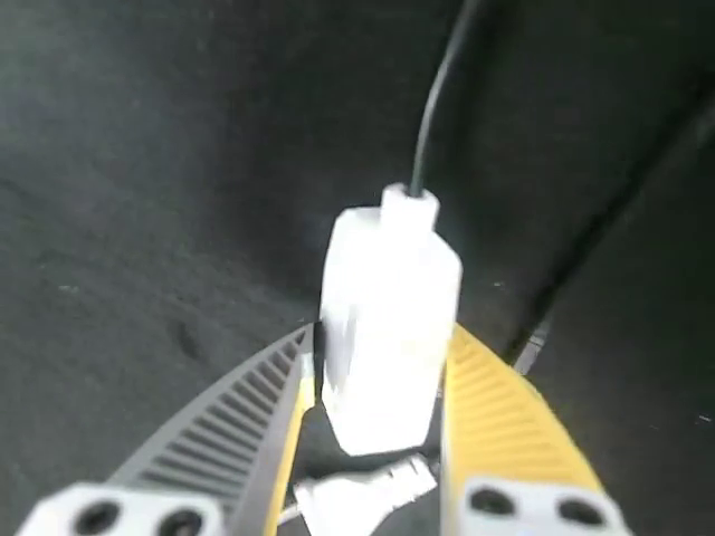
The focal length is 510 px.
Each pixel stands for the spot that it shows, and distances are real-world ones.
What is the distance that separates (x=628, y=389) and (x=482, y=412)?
0.074m

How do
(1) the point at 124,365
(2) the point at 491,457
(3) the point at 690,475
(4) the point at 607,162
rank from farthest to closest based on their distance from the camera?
(3) the point at 690,475, (1) the point at 124,365, (4) the point at 607,162, (2) the point at 491,457

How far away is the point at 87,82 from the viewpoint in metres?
0.102

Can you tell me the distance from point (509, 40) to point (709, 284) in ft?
0.269

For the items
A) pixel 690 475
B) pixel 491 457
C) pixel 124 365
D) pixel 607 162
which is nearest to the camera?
pixel 491 457

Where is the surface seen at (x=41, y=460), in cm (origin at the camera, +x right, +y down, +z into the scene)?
(-9.1, 5.9, 15.2)

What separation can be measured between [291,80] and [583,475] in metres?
0.088

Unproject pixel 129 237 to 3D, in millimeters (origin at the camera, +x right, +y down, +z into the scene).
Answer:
(-50, -6, 118)

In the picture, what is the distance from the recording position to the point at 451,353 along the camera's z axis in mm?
111

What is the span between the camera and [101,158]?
0.110 m

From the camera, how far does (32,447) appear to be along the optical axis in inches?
5.86

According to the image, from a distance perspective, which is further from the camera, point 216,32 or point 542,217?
point 542,217

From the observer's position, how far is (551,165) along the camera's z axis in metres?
0.113

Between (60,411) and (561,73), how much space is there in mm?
152

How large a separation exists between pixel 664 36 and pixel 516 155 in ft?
0.116

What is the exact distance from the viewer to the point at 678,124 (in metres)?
0.109

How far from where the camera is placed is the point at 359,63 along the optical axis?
102 mm

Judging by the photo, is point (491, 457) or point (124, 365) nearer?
point (491, 457)

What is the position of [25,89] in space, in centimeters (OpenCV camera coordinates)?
(-6.5, -3.5, 10.3)

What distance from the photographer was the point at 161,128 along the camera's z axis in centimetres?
10.7

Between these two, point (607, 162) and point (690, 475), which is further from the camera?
point (690, 475)

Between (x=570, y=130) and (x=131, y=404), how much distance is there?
13.2 centimetres

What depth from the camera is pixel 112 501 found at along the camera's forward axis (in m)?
0.072
